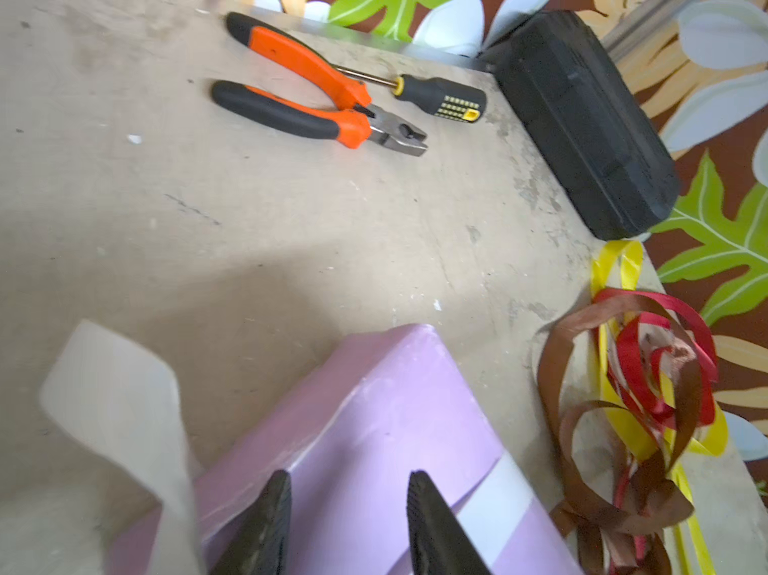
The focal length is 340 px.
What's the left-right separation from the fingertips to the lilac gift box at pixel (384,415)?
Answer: 1.1 cm right
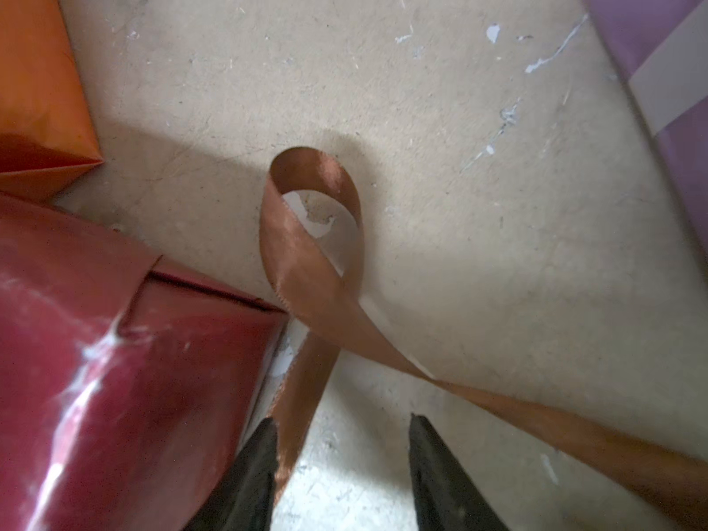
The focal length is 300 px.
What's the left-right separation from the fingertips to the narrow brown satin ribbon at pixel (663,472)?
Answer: 10.0 cm right
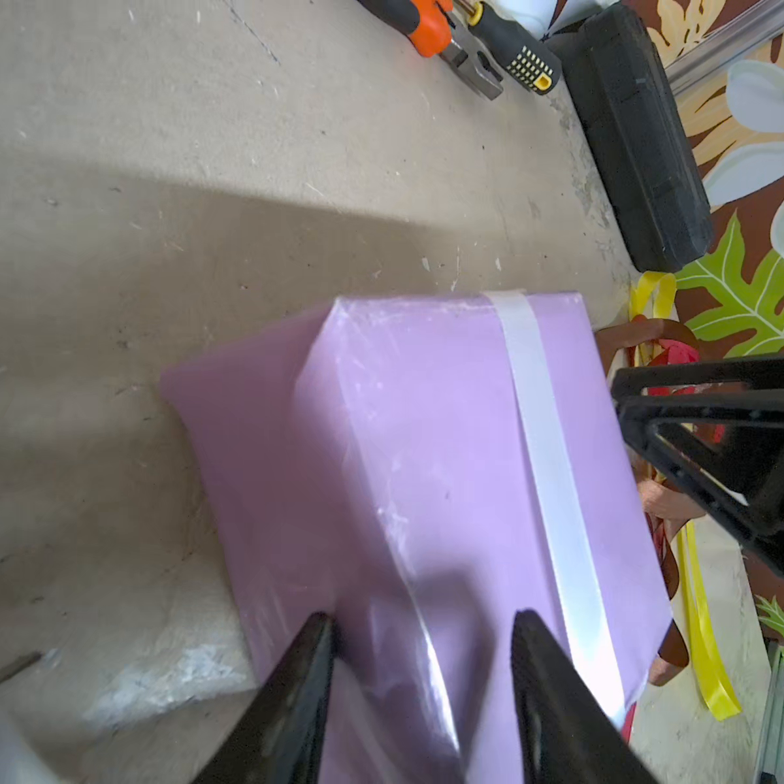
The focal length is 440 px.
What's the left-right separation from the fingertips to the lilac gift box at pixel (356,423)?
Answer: 1.5 cm left
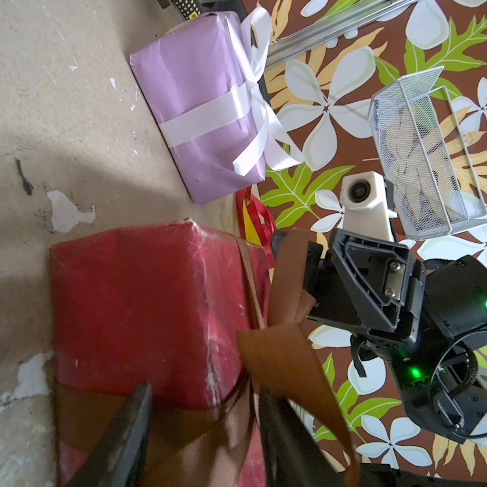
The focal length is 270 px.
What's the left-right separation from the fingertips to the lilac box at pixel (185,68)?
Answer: 1.9 cm left
